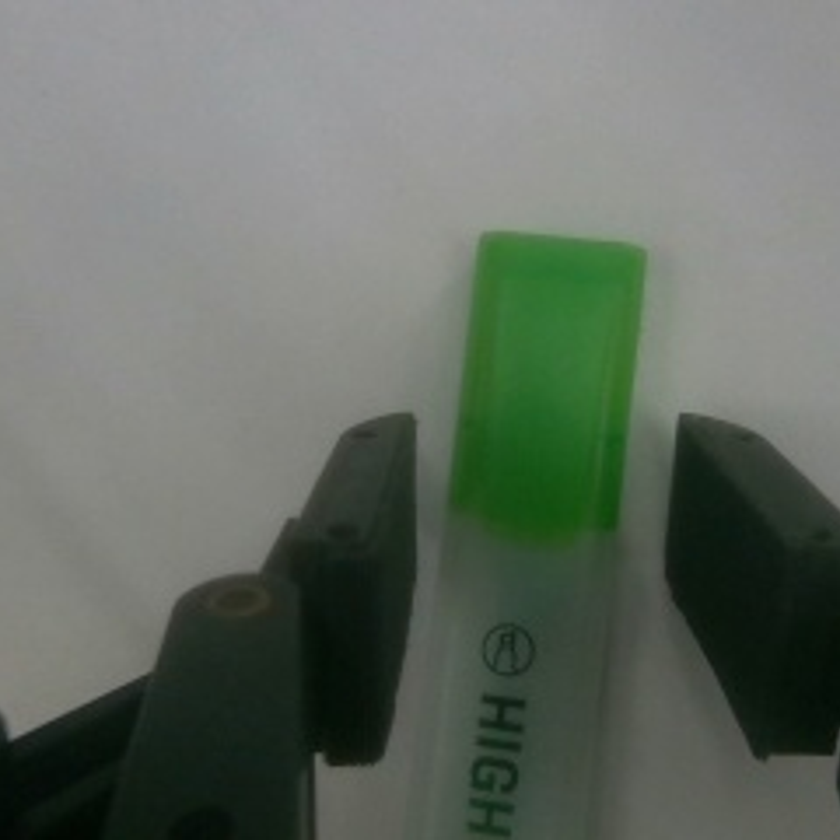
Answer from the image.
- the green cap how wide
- 2.5 cm
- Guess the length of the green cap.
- 4.5 cm
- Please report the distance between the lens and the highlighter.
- 9.9 cm
